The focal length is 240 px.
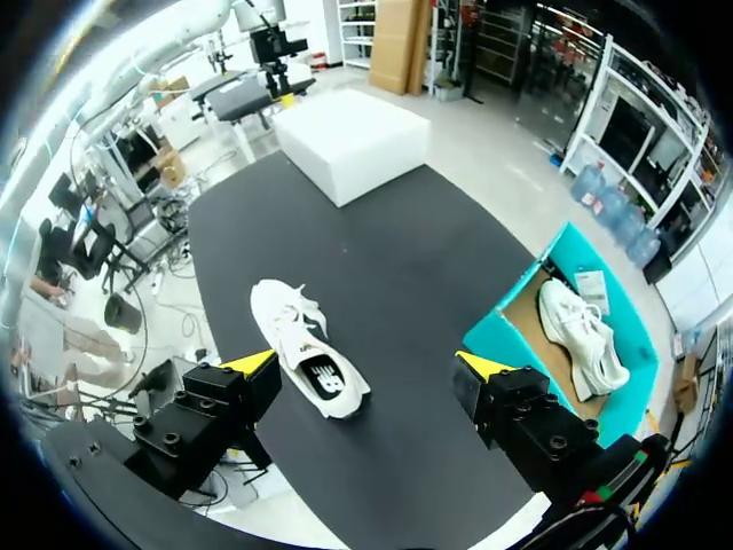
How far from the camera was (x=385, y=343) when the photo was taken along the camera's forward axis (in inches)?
16.43

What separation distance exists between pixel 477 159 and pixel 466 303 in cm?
198.7

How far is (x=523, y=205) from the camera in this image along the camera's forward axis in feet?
5.312

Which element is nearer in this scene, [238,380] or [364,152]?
[238,380]

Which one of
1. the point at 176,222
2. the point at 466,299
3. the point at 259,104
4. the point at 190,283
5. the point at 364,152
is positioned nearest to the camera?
the point at 466,299

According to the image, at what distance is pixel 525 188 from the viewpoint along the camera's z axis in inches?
67.81

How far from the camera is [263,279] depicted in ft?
1.610

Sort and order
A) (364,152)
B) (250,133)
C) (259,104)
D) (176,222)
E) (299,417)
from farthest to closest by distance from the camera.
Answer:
(250,133) > (176,222) > (259,104) > (364,152) > (299,417)

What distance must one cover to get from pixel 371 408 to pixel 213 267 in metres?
0.480

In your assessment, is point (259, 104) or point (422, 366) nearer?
point (422, 366)

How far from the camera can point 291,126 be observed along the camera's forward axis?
1.813 ft

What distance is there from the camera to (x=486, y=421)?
70mm

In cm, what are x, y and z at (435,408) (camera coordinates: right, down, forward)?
(11.5, 23.5, 35.4)

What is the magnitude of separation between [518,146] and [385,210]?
2544mm

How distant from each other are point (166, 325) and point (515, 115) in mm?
4638

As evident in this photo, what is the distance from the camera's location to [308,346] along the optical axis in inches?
12.78

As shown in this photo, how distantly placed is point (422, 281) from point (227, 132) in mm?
3369

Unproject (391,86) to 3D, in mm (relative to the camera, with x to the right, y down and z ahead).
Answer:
(322, -2588, 2690)

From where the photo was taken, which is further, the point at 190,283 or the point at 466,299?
the point at 190,283

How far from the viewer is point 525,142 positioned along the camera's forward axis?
6.950 feet

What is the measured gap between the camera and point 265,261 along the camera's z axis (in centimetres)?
51.1

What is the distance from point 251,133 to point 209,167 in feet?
2.058

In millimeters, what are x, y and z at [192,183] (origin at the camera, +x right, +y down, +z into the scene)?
(-1746, -862, 1842)
